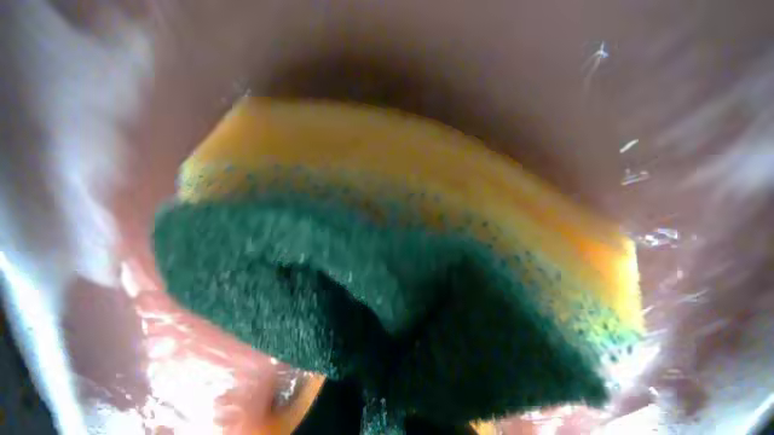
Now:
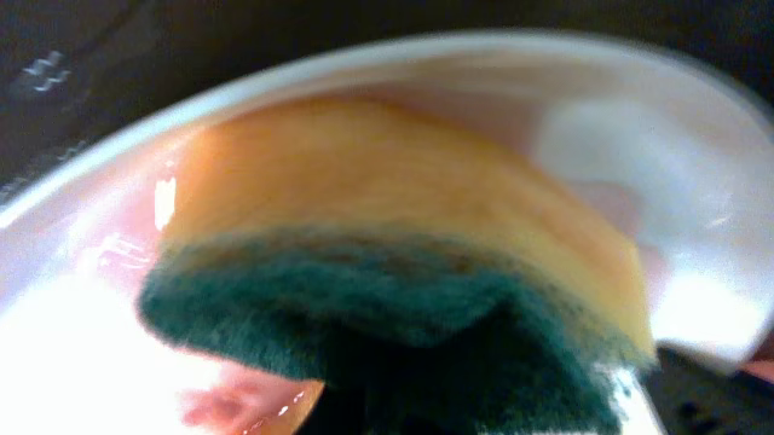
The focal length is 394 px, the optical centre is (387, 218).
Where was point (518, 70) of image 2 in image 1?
out of view
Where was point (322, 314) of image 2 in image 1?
moved
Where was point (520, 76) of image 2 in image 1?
out of view
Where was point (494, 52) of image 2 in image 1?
out of view
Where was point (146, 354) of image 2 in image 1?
out of view
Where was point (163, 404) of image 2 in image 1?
out of view
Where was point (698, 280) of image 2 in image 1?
out of view
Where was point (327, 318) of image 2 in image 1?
moved
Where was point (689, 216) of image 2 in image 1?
out of view
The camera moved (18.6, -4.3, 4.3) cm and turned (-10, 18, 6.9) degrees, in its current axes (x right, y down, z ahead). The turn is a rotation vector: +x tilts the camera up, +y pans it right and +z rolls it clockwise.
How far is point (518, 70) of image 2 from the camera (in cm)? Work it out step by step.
Match in image 1: out of view, so can't triangulate
Estimated depth ≈ 7.2 cm
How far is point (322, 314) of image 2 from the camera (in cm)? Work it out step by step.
Match in image 1: it moved, so can't triangulate
Estimated depth ≈ 7.5 cm
